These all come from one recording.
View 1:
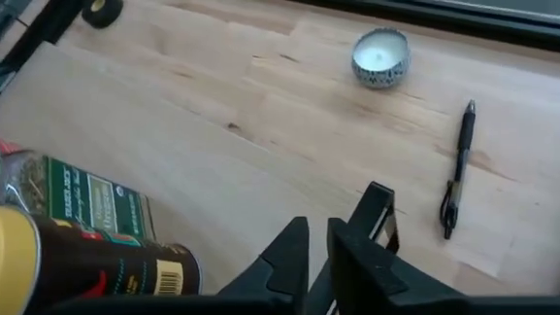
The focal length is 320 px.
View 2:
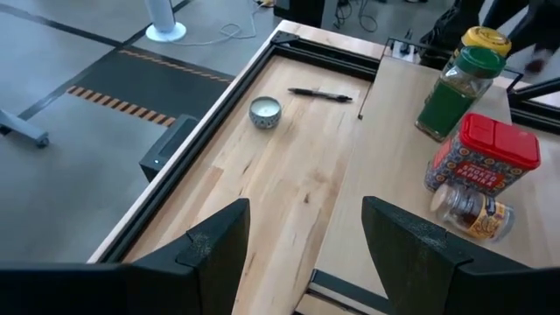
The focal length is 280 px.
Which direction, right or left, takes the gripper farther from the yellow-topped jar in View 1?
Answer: right
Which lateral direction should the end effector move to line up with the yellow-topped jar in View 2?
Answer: right
